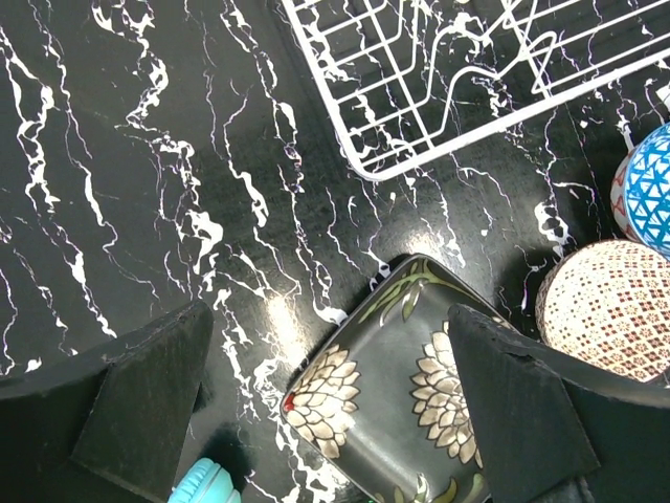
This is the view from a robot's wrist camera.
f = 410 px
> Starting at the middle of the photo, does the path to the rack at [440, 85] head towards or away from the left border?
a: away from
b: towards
a
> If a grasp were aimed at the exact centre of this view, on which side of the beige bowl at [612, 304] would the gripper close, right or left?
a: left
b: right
a
